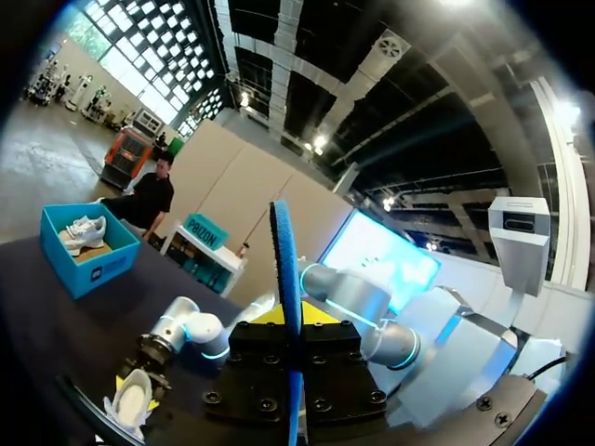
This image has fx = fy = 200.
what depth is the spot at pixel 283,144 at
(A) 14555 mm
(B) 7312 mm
B
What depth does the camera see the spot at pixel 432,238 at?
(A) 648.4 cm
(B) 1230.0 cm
A
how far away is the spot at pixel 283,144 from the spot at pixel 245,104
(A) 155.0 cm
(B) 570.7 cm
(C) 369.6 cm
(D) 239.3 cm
D
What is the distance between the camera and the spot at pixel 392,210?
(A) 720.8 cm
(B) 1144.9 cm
A
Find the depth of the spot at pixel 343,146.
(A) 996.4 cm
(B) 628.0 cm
B
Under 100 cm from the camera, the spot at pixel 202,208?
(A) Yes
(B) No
B
